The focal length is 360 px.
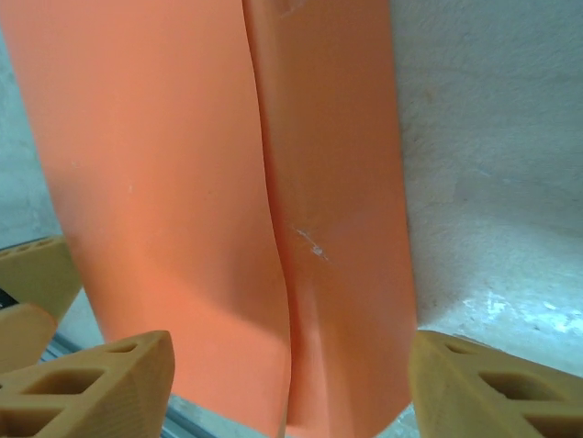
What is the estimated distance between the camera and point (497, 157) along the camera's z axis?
0.391 feet

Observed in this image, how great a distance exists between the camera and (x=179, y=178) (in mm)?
105

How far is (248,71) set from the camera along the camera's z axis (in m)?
0.080

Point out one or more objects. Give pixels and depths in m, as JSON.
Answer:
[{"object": "paper", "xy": [227, 183], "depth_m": 0.094}]

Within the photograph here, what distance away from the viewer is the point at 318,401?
10.2 centimetres

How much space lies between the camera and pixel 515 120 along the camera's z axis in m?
0.113

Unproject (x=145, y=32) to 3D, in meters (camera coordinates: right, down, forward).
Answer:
(-0.040, -0.051, 0.098)

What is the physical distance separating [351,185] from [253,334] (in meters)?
0.051

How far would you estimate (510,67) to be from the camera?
110 mm

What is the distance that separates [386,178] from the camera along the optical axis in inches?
4.77

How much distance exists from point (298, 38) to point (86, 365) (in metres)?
0.083

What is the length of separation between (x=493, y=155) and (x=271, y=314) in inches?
3.51

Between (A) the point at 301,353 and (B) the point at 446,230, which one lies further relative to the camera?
(B) the point at 446,230

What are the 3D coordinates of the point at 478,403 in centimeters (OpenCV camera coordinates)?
(3.2, 3.1, 6.1)

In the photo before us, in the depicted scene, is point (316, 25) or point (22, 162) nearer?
point (316, 25)

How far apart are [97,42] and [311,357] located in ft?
0.380

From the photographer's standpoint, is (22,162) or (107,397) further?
(22,162)

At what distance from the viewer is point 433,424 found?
79 millimetres
